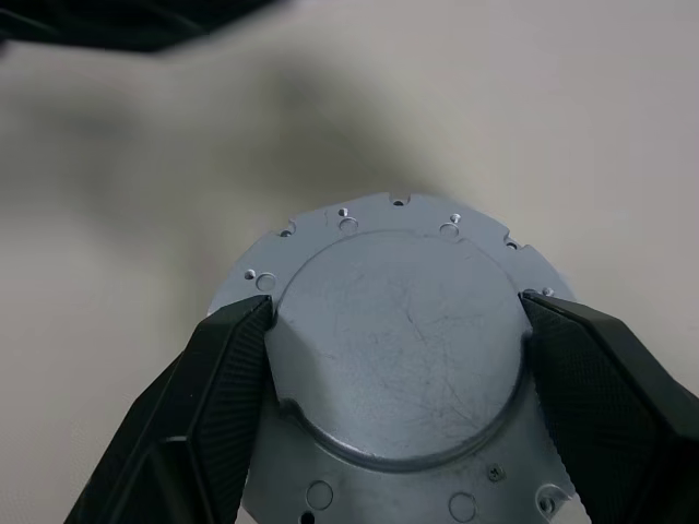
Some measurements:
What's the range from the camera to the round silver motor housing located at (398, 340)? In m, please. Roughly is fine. Close to 0.09 m.
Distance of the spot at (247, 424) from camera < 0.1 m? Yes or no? Yes
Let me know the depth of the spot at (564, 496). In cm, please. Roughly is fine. 8 cm.
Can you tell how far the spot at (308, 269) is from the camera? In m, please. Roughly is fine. Close to 0.10 m.
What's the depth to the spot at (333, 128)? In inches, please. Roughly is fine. It's roughly 7 in from the lens.
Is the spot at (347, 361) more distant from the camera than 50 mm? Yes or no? Yes
